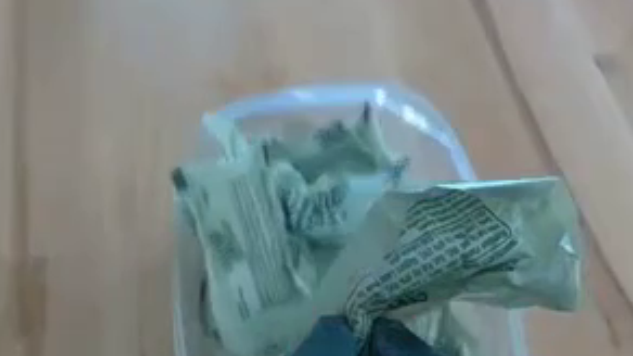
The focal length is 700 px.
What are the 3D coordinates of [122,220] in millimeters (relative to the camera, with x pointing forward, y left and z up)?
(270, 74, -17)

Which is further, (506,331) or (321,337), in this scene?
(506,331)

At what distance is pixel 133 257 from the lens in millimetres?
261

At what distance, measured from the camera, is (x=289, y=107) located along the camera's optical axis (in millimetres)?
247

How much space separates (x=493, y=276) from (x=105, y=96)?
232 millimetres

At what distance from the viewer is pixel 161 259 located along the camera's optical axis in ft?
0.855

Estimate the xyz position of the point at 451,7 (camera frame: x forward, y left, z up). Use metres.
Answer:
(0.339, -0.063, 0.079)

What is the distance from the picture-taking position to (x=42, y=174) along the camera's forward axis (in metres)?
0.281

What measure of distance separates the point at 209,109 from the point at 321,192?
10.2 centimetres

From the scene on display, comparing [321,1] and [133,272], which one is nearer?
[133,272]

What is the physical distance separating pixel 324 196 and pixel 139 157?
0.339 ft

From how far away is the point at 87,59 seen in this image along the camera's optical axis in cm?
31.6

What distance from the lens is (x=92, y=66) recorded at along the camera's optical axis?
0.315 m

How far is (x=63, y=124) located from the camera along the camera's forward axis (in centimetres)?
29.5

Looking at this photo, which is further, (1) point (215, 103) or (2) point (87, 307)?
(1) point (215, 103)

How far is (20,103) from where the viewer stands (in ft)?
0.990

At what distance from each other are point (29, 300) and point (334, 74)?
0.513 ft

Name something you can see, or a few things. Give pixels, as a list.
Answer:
- tub (248, 126)
